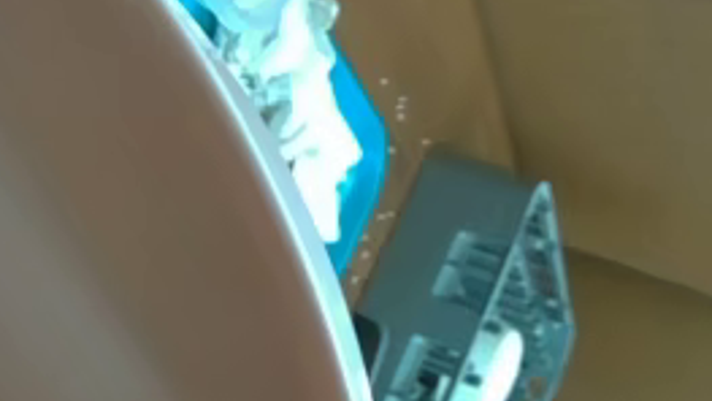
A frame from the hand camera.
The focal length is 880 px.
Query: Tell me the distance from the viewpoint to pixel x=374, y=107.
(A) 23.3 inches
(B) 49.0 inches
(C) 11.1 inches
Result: (A)
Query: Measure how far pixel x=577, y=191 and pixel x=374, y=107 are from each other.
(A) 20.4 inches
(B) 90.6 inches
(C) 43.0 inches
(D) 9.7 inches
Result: (A)
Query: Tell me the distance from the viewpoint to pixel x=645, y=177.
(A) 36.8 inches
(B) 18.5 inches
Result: (A)
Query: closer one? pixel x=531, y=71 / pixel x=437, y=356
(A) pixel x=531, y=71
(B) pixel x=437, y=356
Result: (B)
